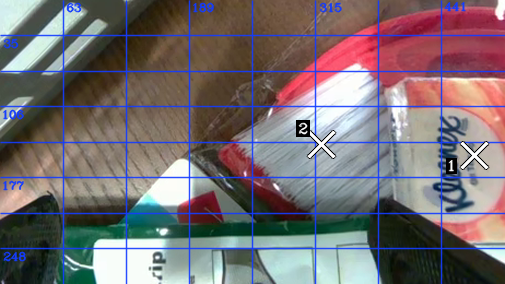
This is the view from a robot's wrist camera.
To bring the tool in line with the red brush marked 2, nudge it right.
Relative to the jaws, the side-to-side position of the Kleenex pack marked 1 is 0.085 m to the right.
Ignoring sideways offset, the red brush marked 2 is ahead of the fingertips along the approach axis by 0.058 m.
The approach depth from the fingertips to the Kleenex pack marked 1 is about 0.023 m.
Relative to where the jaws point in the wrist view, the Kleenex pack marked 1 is 0.003 m up.
